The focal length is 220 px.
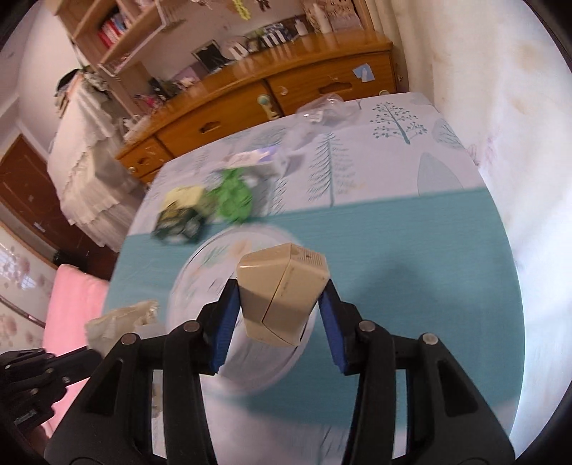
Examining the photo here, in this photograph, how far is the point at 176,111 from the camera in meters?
0.645

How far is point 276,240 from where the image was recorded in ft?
0.842

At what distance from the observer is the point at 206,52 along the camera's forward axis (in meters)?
0.757

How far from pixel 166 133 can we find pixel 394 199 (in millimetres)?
801

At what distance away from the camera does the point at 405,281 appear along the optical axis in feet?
0.568

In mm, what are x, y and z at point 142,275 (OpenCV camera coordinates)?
(-248, 90, 336)

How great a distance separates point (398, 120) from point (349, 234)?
0.218 meters

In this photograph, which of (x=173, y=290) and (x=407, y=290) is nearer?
(x=407, y=290)

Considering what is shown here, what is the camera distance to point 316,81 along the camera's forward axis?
1.563 feet

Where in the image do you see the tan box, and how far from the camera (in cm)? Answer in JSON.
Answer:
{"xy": [282, 293], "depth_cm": 10.6}

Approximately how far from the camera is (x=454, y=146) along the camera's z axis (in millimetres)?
216

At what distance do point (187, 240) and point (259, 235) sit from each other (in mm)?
133

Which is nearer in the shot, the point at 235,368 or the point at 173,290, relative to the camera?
the point at 235,368

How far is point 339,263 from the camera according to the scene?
0.211 meters

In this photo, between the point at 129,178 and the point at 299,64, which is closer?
the point at 299,64

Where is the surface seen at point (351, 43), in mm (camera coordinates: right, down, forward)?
(191, -486, 413)

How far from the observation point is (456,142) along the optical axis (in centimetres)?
21.8

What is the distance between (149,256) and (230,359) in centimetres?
26.1
